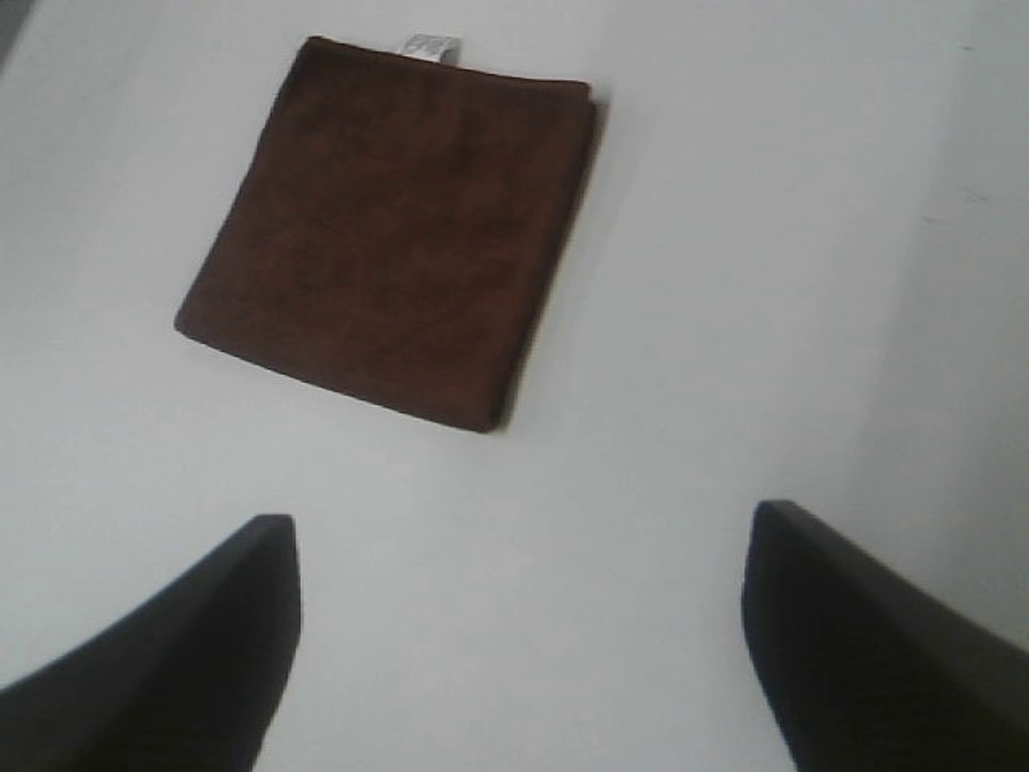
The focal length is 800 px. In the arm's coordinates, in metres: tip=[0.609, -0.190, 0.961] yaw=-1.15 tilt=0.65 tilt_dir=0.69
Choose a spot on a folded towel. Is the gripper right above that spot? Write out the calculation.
Folded towel: pixel (394, 242)
Spot straight below the gripper: (603, 569)
Gap right in the image ≈ -0.088 m
Gap up in the image ≈ 0.138 m
Image right, in the arm's axes = (cos(yaw), sin(yaw)) = (cos(-1.15), sin(-1.15)) = (0.408, -0.913)
Image up, in the arm's axes = (-sin(yaw), cos(yaw)) = (0.913, 0.408)
Move = gap right × image right + gap up × image up = -0.088 × (0.408, -0.913) + 0.138 × (0.913, 0.408) = (0.090, 0.137) m
Goal = tip + move = (0.609, -0.190) + (0.090, 0.137) = (0.699, -0.053) m
Length of the move = √(0.090² + 0.137²) = 0.164 m
Lined up (within 0.02 m)? 0.164 ≥ 0.02, so no
